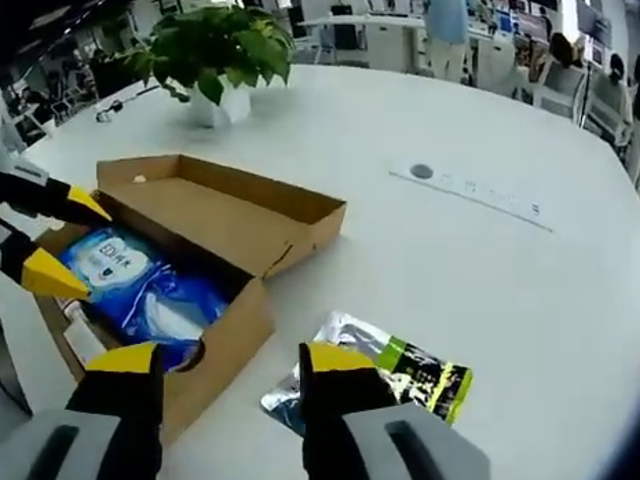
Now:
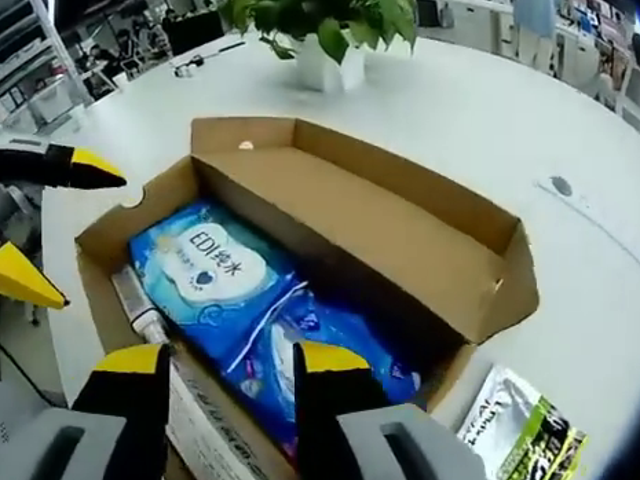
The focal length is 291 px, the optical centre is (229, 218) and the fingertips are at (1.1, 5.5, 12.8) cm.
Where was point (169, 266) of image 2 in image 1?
[85, 267]
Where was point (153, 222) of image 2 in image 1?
[74, 240]
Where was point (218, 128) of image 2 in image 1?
[118, 167]
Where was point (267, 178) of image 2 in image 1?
[153, 202]
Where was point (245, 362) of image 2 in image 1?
[131, 318]
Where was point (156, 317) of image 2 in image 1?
[78, 304]
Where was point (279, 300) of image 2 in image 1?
[151, 277]
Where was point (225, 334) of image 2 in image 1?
[119, 304]
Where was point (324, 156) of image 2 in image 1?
[200, 181]
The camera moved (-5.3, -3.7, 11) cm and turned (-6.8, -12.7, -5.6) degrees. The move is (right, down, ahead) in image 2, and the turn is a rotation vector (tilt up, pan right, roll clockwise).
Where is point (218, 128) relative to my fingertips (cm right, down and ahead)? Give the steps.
Match in image 1: (118, 167)
Lens distortion: too large to triangulate
Depth ≈ 30.9 cm
Right of the camera ≈ -1.3 cm
Down from the camera ≈ -9.8 cm
Offset = (right, down, depth) - fingertips = (-1.3, -9.8, 30.9) - (1.1, 5.5, 12.8) = (-2.4, -15.3, 18.1) cm
Between the fingers? no
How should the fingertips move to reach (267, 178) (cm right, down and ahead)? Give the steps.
Match in image 1: (153, 202)
Lens distortion: too large to triangulate
Depth ≈ 25.8 cm
Right of the camera = (x - centre x) × depth / focal length = (267 - 229) × 25.8 / 291 = 3.4 cm
Down from the camera = (y - centre y) × depth / focal length = (178 - 218) × 25.8 / 291 = -3.5 cm
Offset = (right, down, depth) - fingertips = (3.4, -3.5, 25.8) - (1.1, 5.5, 12.8) = (2.3, -9.0, 13.0) cm
Between the fingers? no
